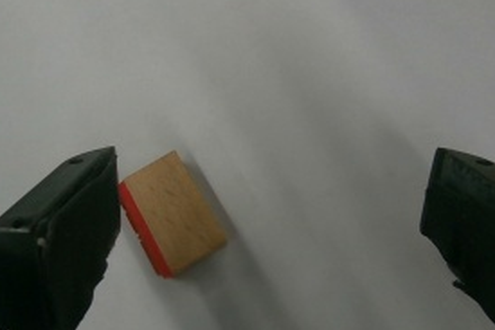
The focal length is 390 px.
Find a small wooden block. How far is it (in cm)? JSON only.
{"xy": [170, 215], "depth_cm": 12.7}
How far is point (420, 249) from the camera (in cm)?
13.8
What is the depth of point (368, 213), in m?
0.14
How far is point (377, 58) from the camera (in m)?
0.16
